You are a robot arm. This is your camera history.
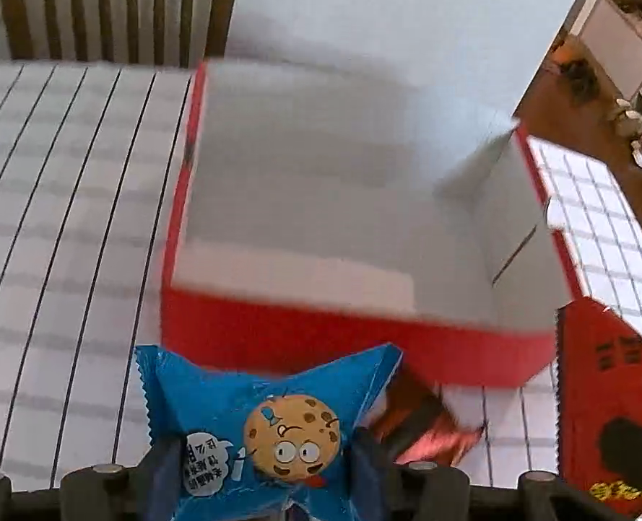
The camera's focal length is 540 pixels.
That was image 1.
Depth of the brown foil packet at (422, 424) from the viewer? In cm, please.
I'd say 30.8 cm.
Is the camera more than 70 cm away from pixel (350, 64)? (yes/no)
Yes
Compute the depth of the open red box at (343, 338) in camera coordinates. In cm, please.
Its depth is about 31.8 cm.
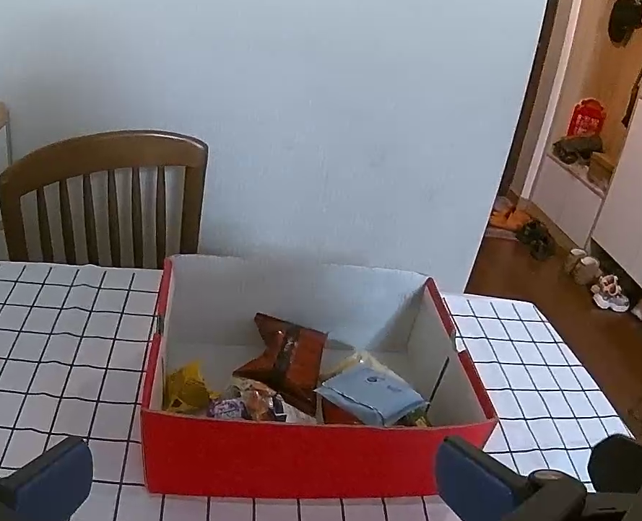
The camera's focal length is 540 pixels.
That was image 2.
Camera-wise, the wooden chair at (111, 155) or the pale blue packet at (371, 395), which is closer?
The closer one is the pale blue packet.
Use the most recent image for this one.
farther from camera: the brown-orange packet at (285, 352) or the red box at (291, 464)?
It would be the brown-orange packet.
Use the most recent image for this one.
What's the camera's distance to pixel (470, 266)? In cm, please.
Somewhere near 158.8 cm.
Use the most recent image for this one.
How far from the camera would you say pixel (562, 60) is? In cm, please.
Somewhere near 271.4 cm.
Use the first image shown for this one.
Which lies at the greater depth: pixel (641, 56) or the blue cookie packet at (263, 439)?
Pixel (641, 56) lies farther out.
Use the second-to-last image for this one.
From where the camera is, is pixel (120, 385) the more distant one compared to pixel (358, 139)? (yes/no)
No
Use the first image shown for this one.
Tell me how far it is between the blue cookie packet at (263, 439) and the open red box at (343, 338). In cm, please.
That's roughly 19.3 cm.
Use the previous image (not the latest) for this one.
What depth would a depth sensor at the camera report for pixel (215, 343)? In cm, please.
Roughly 32.7 cm from the viewpoint.
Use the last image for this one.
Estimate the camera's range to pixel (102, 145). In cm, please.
Somewhere near 99.8 cm.
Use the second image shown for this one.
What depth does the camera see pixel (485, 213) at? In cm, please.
Estimated at 149.6 cm.
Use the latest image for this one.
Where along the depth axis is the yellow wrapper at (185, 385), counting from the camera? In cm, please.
I'd estimate 47.9 cm.
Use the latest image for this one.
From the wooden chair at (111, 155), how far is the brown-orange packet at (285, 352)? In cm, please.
69.8 cm
